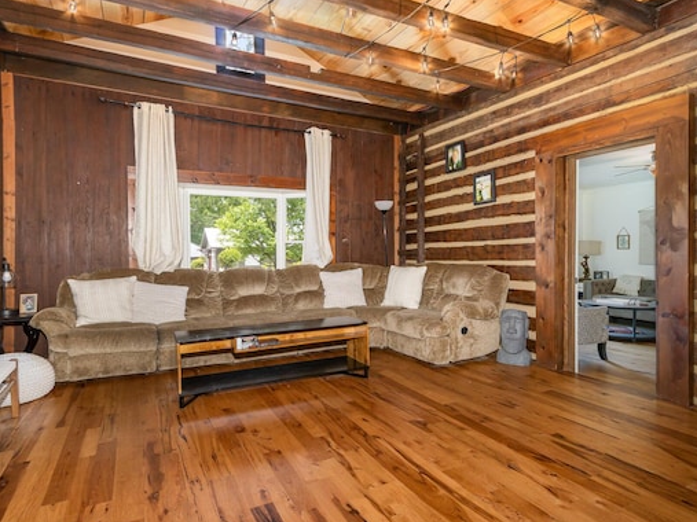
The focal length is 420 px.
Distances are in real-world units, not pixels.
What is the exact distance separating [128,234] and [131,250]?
181 mm

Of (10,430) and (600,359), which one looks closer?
(10,430)

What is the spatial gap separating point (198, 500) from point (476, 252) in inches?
153

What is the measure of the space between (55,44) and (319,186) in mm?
2979

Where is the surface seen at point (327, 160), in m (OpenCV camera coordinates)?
(-0.27, -1.32, 5.44)

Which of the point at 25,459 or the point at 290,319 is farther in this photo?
the point at 290,319

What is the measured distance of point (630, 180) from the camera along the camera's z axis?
24.9 feet

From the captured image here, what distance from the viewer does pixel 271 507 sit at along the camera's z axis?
180 cm

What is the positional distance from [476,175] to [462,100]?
925mm

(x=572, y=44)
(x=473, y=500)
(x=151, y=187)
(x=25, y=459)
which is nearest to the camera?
(x=473, y=500)

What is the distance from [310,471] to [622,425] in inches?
77.6

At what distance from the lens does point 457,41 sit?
420cm

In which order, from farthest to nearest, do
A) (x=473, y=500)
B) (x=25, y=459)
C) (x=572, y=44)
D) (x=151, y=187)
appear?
1. (x=151, y=187)
2. (x=572, y=44)
3. (x=25, y=459)
4. (x=473, y=500)

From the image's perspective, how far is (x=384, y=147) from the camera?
236 inches

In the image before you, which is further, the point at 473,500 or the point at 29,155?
the point at 29,155

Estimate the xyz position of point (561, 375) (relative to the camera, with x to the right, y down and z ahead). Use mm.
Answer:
(1876, 1012, 3711)

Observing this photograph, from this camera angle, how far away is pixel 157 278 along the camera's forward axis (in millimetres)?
4262

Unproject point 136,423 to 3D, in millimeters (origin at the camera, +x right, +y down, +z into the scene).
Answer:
(-1364, 1048, 2660)

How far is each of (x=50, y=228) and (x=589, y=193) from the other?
9056 millimetres

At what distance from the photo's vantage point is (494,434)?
2.50 metres

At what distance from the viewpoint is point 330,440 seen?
95.8 inches

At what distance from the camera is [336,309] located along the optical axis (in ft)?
15.4

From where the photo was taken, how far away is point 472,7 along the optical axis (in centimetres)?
352
